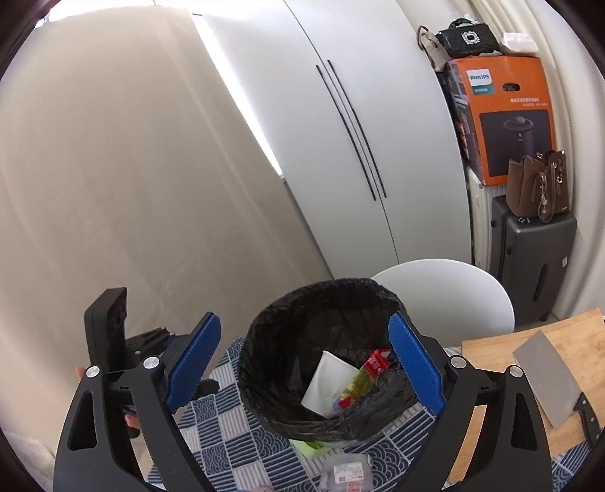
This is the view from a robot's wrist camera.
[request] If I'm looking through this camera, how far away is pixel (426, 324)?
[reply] 450 mm
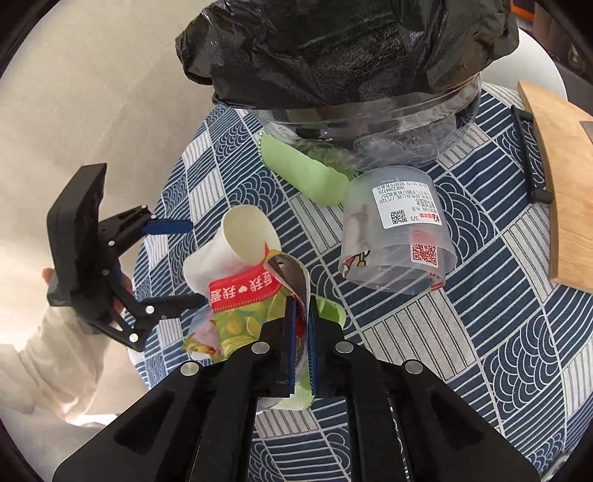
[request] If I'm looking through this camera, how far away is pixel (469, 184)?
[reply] 155 mm
